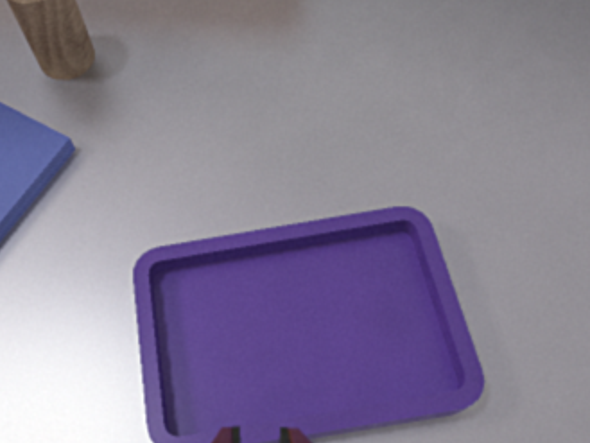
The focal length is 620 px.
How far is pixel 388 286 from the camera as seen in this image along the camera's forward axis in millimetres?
240

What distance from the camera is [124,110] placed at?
0.908ft

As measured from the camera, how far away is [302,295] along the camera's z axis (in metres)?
0.237

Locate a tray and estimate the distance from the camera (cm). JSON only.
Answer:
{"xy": [302, 332], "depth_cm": 23.1}

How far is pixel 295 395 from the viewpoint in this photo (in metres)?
0.221

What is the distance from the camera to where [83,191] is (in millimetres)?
258

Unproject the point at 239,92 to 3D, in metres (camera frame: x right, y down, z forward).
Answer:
(-0.026, -0.059, 0.283)

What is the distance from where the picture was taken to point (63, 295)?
0.237 meters

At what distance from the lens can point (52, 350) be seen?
0.227 metres

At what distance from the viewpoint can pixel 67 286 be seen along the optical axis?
23.8 centimetres

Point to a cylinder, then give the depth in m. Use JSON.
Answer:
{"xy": [49, 17], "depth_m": 0.250}
